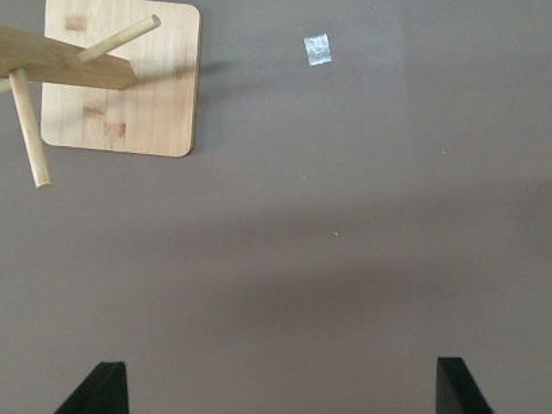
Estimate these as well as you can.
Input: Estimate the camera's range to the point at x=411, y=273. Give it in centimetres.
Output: ~58.1 cm
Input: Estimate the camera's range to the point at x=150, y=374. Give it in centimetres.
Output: ~62.3 cm
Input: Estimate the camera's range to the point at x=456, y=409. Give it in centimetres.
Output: ~12.7 cm
